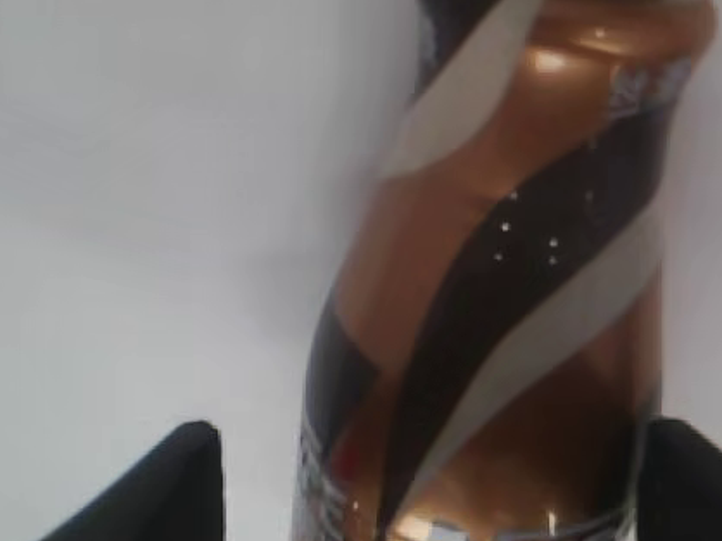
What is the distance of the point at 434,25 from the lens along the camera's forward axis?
4.16 inches

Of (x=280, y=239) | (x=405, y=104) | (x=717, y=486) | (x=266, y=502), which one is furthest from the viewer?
(x=266, y=502)

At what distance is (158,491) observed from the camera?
9.8 cm

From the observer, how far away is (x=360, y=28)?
0.14m

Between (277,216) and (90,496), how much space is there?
0.10 meters

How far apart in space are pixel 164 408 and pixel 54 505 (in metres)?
0.05

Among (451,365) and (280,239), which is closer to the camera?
(451,365)

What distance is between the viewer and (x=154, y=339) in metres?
0.18

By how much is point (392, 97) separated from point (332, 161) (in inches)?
0.68

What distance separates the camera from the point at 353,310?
122 millimetres

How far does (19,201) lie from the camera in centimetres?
16.9

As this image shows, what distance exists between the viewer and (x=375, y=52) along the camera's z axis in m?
0.14

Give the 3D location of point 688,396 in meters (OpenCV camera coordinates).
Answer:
(0.067, 0.026, 0.171)

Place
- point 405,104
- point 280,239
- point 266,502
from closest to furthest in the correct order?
point 405,104, point 280,239, point 266,502

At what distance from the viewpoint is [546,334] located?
10.7 cm

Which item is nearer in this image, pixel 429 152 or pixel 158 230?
pixel 429 152

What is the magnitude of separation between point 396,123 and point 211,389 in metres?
0.08

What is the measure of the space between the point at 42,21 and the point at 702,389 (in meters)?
0.14

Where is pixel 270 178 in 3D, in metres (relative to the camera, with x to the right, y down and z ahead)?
(-0.017, -0.017, 0.158)

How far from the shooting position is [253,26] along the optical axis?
142 mm

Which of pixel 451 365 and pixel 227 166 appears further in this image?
pixel 227 166

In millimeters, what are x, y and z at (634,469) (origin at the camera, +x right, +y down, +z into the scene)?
(39, 28, 119)
